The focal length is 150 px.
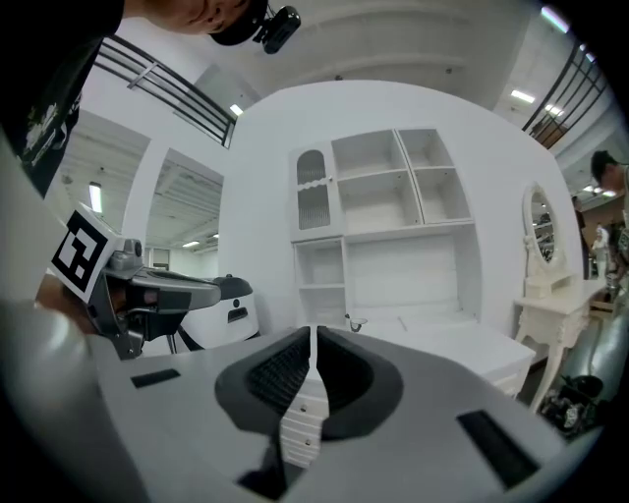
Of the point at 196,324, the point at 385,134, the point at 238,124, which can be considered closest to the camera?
the point at 196,324

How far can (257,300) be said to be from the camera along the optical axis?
45.75 inches

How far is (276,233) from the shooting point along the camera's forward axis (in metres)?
1.139

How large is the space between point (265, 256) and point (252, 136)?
153.3cm

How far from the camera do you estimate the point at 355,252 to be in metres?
0.941

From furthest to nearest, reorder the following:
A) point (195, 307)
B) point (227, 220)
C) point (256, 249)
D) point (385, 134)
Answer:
point (227, 220) → point (256, 249) → point (385, 134) → point (195, 307)

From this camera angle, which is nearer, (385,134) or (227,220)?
(385,134)

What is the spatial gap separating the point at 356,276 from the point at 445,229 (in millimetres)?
590

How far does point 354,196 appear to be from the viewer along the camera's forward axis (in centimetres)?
94.6

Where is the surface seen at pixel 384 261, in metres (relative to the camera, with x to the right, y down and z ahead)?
(0.438, 0.055, 0.869)

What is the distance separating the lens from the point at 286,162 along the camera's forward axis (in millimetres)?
1175

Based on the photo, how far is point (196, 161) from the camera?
1195 mm

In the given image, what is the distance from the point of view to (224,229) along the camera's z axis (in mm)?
1426

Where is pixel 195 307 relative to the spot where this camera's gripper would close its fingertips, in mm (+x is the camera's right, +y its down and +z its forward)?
(-123, 6, 24)

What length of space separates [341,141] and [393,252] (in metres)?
0.770

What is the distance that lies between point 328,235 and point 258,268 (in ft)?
2.380

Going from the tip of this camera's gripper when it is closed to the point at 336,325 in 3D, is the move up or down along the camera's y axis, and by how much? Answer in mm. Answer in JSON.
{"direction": "down", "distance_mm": 377}

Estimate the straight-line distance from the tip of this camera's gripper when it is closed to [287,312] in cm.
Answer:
103.0

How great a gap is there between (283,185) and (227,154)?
1205 mm

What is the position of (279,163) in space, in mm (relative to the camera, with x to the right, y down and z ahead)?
(-314, -813, 1207)

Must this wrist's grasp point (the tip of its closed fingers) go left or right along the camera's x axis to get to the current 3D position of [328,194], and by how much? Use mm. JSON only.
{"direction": "right", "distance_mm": 84}

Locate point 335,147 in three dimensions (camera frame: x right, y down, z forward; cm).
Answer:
(13.9, -68.5, 84.0)

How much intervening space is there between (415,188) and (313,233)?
22.64 inches

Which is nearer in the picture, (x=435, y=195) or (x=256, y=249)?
(x=435, y=195)

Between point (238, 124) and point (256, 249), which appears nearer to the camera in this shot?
point (256, 249)

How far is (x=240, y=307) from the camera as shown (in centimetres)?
84.0

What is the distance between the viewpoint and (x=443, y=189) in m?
0.709
